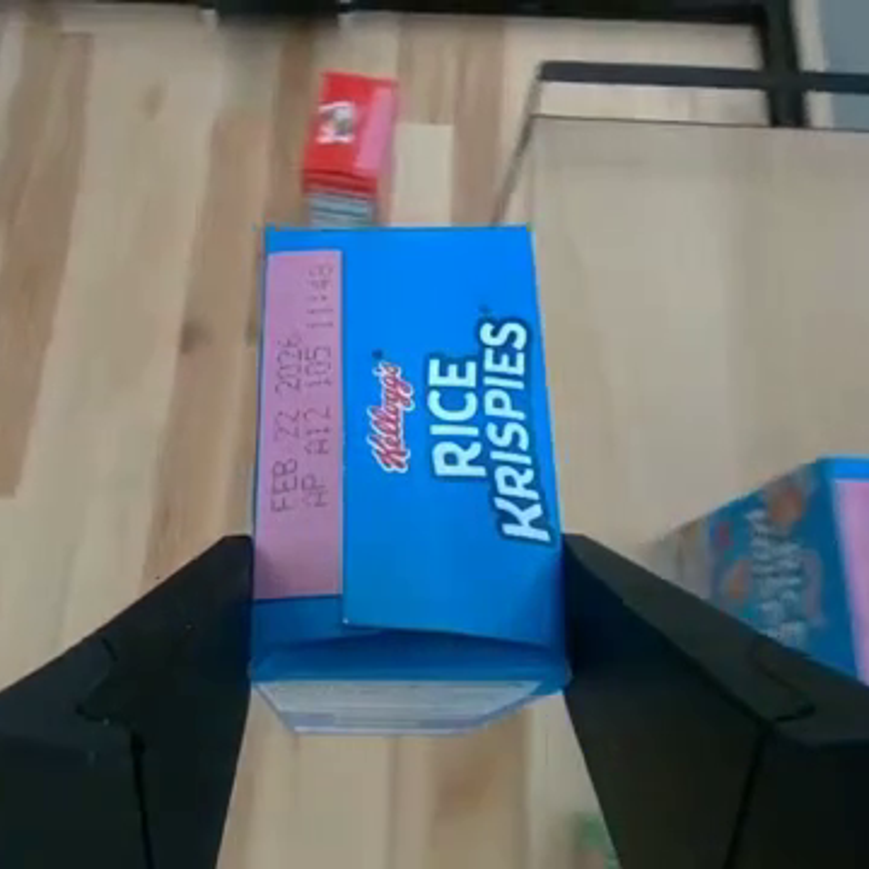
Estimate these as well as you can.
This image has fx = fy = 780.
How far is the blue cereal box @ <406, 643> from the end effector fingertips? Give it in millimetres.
It's 15 millimetres.
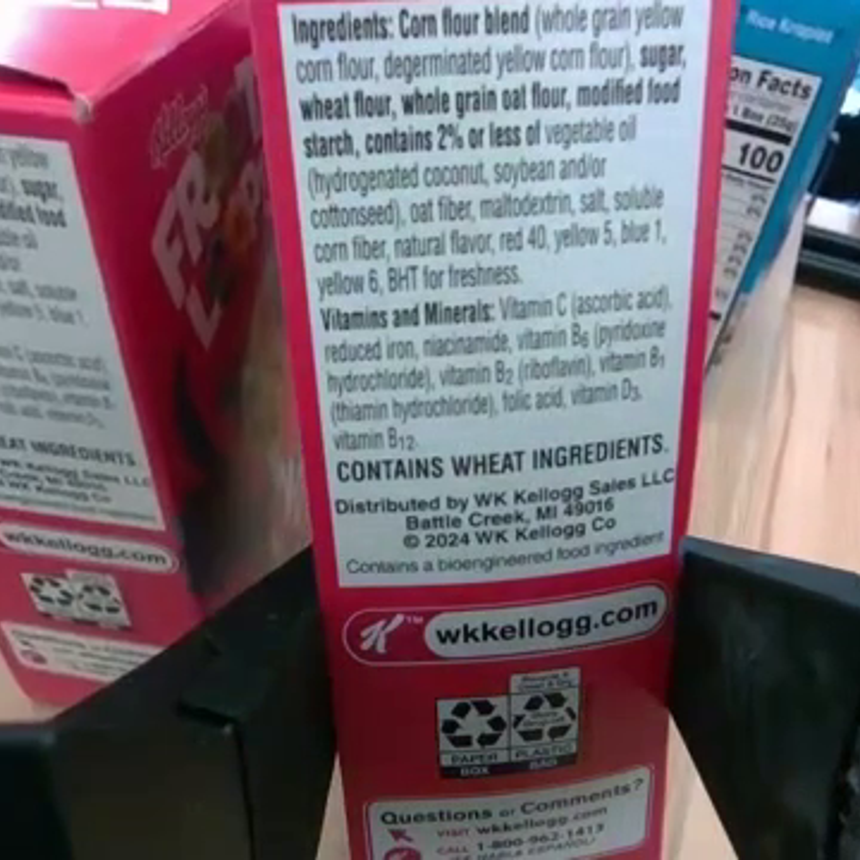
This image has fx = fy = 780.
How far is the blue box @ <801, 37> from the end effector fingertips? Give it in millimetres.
It's 147 millimetres.
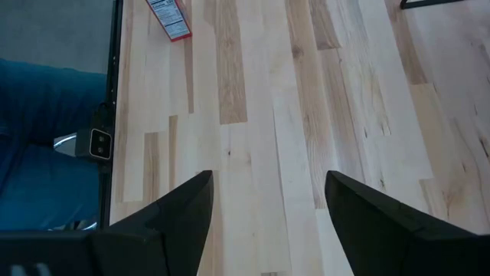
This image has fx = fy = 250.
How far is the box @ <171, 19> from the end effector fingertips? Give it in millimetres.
It's 401 millimetres.
